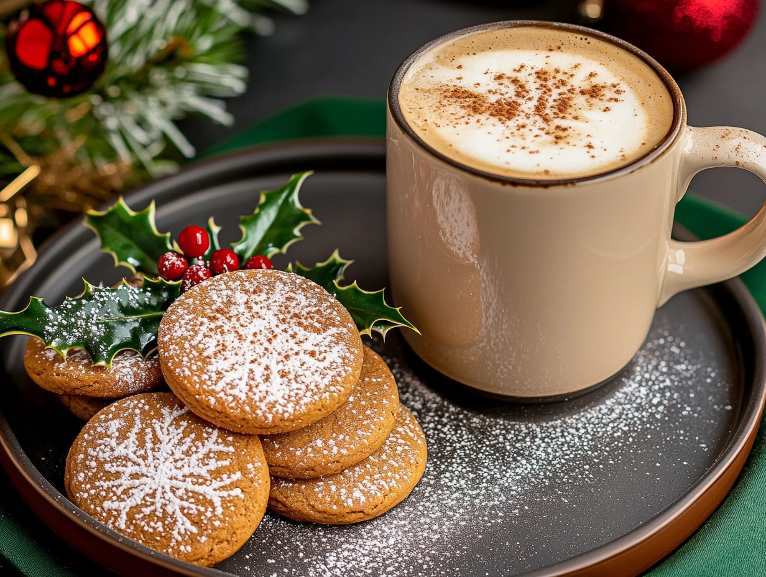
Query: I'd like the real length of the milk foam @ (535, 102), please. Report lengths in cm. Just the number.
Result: 7.9
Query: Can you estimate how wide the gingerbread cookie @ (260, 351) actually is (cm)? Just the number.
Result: 5.8
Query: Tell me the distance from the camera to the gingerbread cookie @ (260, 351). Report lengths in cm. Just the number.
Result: 33.6
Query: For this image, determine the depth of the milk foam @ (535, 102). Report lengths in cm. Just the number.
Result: 34.4
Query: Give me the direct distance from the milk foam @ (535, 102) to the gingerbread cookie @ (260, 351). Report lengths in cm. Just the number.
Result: 10.7
